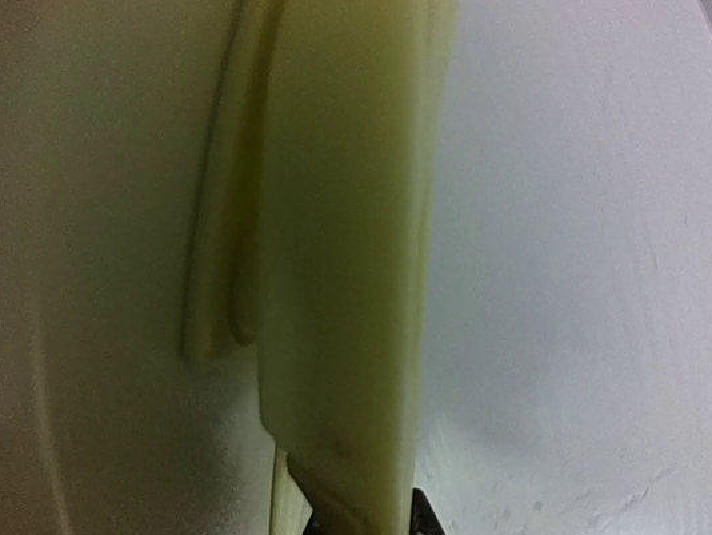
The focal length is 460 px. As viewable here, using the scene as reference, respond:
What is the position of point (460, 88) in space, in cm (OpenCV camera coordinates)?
(2.5, -4.3, 10.2)

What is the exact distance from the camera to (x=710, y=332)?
93 mm

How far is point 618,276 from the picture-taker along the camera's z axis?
9.9 cm

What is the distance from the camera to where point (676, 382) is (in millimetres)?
98

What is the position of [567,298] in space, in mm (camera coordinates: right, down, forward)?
(52, 7, 104)

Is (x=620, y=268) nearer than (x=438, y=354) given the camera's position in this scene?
Yes

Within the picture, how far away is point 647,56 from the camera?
8.5 centimetres

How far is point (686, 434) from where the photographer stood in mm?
99

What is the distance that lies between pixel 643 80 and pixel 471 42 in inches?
1.67

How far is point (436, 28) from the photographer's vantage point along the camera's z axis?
9.8 centimetres

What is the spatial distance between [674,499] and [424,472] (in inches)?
3.16

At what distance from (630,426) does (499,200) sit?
7.2 cm

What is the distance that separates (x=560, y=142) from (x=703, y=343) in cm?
6.5

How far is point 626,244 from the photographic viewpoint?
97 millimetres

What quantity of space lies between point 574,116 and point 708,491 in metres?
0.118

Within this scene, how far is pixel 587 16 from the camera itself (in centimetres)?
8.8

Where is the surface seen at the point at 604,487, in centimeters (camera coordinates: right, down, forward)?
(7.3, 6.5, 11.0)

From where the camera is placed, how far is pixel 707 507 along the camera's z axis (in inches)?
3.92

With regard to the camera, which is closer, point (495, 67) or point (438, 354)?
point (495, 67)
